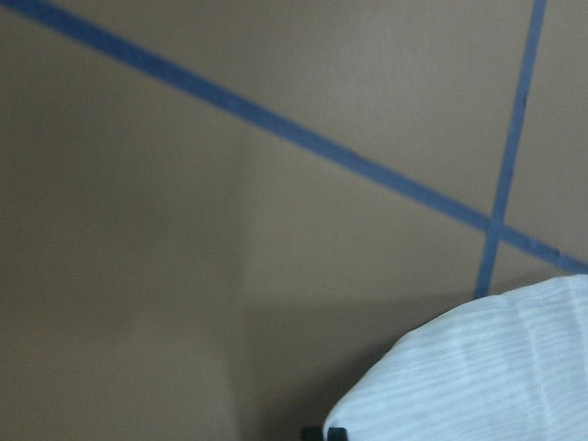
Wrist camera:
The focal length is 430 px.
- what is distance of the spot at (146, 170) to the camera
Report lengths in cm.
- 18.9 cm
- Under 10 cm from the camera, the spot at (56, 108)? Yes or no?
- no
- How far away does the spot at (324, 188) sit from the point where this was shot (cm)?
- 21.5 cm
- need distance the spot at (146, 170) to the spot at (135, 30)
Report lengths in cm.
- 6.3 cm
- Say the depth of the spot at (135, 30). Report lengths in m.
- 0.191 m
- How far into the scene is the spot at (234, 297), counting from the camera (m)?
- 0.199 m
